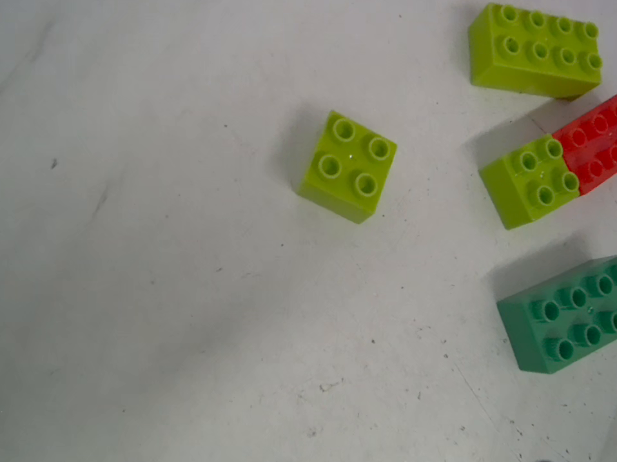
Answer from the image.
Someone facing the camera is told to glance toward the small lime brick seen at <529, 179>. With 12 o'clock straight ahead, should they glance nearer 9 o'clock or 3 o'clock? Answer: 9 o'clock
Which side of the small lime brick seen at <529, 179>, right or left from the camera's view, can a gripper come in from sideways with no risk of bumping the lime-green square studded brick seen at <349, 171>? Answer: right
